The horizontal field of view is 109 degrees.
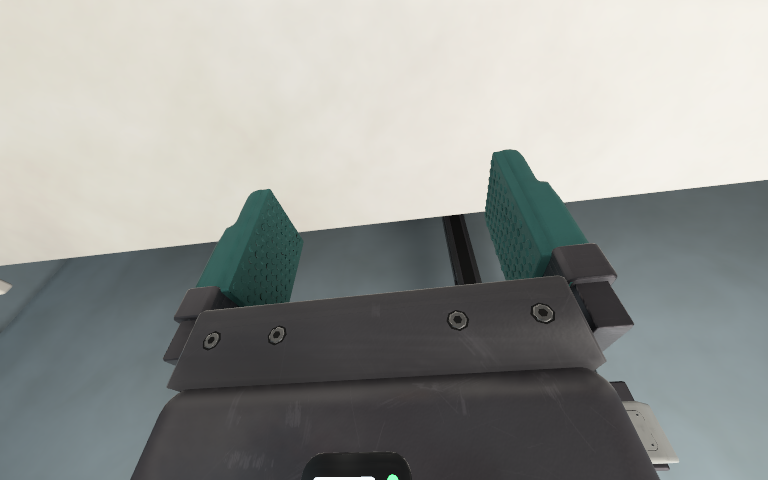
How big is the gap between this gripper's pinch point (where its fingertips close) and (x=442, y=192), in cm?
32.3

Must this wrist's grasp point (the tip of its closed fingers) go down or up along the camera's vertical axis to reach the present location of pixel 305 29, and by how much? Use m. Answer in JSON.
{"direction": "up", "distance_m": 0.192}

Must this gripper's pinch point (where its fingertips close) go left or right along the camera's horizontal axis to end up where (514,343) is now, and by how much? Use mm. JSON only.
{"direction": "right", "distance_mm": 27}

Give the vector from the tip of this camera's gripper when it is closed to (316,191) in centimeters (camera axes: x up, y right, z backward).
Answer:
(5.9, -10.5, -30.1)

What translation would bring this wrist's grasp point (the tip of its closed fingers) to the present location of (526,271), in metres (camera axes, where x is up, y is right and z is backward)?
(-0.027, 0.046, 0.043)

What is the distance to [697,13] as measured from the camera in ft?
0.873

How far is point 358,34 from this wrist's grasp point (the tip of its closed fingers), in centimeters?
24.1

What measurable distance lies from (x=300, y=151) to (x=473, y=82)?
0.233m

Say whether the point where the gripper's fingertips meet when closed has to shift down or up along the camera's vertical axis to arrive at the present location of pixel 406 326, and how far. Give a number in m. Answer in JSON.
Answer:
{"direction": "down", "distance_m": 0.037}

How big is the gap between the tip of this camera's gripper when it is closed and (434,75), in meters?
0.248

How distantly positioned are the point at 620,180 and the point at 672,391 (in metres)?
1.029

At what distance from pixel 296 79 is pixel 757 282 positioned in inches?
73.35

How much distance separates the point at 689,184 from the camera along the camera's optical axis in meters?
0.424

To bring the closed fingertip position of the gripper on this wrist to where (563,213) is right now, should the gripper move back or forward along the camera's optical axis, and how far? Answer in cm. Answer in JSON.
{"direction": "back", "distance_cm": 4.8}

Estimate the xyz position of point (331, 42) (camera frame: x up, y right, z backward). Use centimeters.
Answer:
(20.2, -5.4, -28.2)

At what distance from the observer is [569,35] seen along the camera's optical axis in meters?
0.279

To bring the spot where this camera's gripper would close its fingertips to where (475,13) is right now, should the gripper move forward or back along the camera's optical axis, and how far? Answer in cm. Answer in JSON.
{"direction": "forward", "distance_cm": 13.5}

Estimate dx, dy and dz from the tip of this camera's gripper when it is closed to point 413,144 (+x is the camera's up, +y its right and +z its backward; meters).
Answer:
(0.111, 0.040, -0.240)

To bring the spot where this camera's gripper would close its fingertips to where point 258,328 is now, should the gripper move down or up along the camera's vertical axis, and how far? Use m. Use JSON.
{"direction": "down", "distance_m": 0.040}

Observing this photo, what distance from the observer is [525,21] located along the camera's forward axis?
0.270 m
